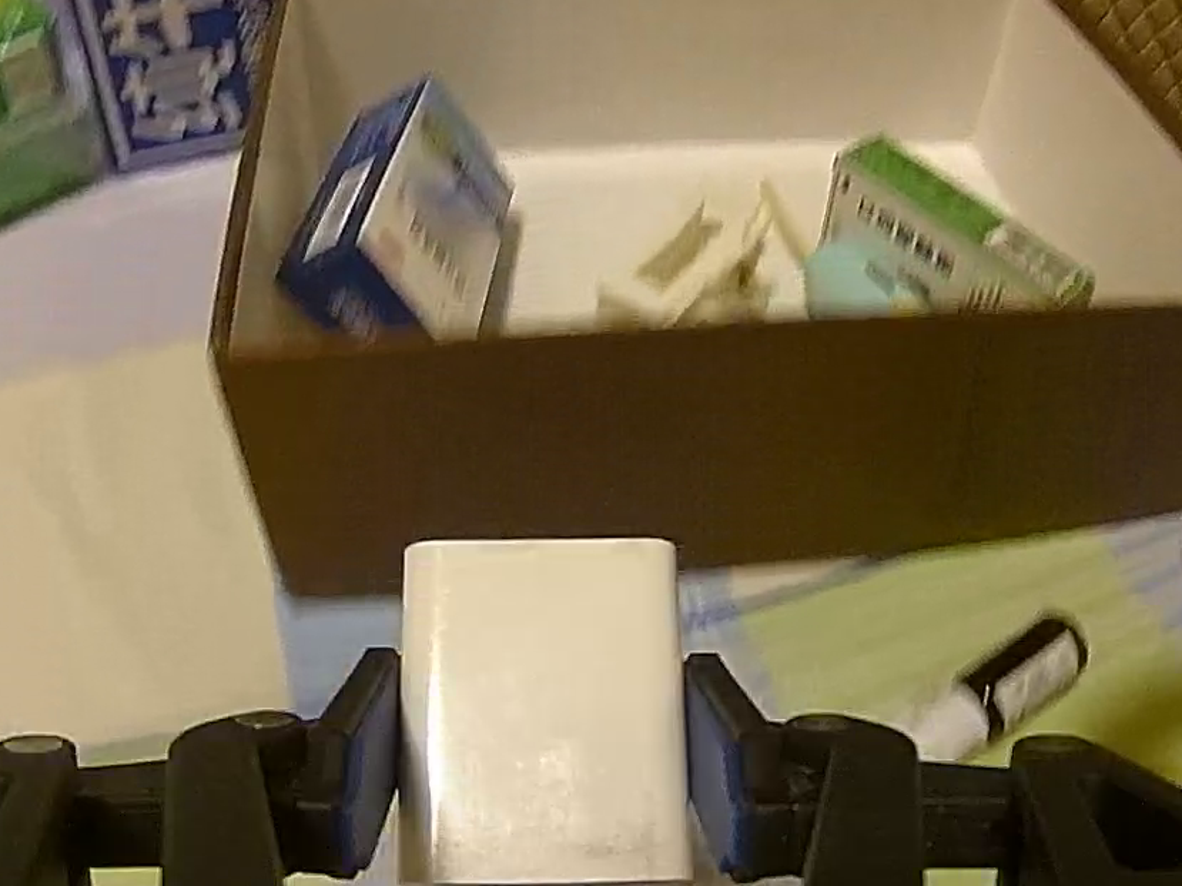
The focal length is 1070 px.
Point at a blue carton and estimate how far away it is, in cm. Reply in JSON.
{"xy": [401, 224], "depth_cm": 36.2}
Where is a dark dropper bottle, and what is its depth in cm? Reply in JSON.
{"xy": [1007, 688], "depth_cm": 30.1}
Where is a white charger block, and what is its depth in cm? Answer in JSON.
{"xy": [539, 695], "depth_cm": 14.0}
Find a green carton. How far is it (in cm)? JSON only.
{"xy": [950, 231], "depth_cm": 39.1}
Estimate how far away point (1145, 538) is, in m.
0.364
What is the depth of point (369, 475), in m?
0.295
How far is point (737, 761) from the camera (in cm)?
11.0
